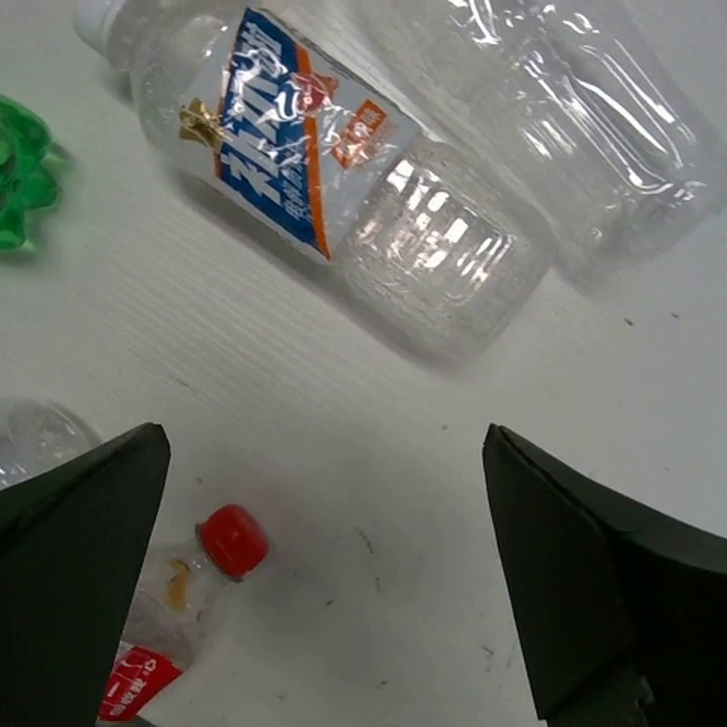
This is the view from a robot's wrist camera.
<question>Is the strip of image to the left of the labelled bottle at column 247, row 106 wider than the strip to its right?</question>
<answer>no</answer>
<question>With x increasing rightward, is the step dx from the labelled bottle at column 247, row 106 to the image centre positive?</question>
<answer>yes</answer>
